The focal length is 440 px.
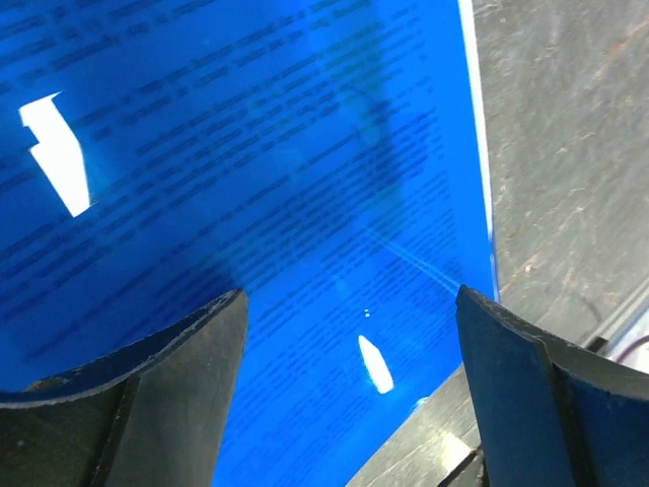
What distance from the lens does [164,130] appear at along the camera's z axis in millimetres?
120

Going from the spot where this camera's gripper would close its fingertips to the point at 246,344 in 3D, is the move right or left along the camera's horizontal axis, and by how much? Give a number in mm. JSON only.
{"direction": "left", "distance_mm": 37}

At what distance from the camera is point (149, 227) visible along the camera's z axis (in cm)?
12.7

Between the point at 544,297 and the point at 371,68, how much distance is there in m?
0.246

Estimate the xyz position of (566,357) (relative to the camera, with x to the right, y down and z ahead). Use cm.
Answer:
(4.8, 2.3, 8.4)

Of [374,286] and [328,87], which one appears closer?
[328,87]

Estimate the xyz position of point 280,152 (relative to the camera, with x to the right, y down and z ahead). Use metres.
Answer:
(-0.014, -0.029, 0.143)

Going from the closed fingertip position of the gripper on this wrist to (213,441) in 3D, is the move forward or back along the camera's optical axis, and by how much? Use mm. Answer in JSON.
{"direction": "back", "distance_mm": 31}

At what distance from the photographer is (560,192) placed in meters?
0.273

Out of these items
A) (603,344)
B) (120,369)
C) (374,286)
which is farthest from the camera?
(603,344)

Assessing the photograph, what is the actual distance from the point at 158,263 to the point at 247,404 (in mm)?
74

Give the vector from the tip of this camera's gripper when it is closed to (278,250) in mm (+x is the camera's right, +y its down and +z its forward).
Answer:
(-25, -17, 8)

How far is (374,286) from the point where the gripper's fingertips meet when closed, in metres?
0.048

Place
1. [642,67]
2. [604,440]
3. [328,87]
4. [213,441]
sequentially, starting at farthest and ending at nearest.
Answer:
[642,67] > [328,87] > [213,441] > [604,440]

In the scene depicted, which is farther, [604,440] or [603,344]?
[603,344]

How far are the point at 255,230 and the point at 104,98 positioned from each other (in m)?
0.058

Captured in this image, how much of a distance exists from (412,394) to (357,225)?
0.411 feet

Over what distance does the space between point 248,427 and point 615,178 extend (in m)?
0.316

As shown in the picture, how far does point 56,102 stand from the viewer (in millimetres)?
104

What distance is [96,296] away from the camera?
0.413ft

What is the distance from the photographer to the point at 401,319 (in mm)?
216

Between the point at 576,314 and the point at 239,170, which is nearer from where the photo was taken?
the point at 239,170

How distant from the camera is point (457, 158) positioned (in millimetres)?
197

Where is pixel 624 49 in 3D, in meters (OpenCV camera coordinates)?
(0.185, -0.120, 0.257)

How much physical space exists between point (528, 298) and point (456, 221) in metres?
0.129

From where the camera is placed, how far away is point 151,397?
8.3 centimetres

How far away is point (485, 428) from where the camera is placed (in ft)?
0.376
